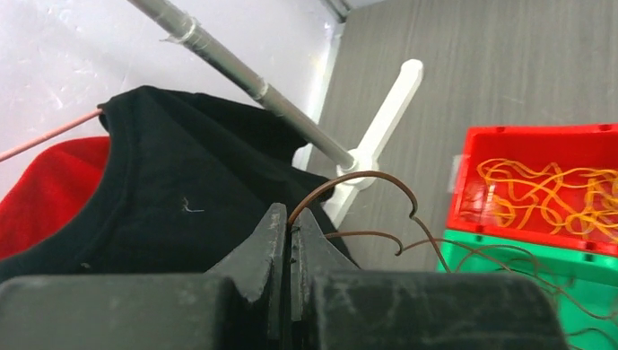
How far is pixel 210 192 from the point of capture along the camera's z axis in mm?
332

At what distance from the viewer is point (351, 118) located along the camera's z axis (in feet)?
2.150

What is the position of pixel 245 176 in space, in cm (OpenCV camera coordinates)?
(-6.7, 0.1, 40.3)

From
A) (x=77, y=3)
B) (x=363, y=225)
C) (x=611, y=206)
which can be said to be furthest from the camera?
(x=363, y=225)

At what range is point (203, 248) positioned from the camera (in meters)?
0.293

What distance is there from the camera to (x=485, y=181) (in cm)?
46.6

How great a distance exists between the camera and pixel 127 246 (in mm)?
237

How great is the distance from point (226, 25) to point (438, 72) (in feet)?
1.067

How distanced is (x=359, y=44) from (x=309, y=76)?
0.109 meters

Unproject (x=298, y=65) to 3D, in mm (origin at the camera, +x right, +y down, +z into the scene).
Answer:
(-20, -197, 698)

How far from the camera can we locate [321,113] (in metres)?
0.702

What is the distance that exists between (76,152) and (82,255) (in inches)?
4.94

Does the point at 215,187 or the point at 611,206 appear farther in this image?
the point at 611,206

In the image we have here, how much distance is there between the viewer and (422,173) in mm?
541

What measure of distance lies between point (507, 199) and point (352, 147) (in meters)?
0.247

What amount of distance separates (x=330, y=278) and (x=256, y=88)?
0.369 metres

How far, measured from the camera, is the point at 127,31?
45.9 centimetres

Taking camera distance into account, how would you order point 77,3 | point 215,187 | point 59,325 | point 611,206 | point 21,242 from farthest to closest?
point 77,3, point 611,206, point 215,187, point 21,242, point 59,325

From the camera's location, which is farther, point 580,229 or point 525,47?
point 525,47

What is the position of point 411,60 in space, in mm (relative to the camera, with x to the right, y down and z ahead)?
(155, -174, 591)

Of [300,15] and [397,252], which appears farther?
[300,15]

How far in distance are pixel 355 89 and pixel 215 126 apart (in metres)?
0.341

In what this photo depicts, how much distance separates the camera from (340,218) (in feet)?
1.922
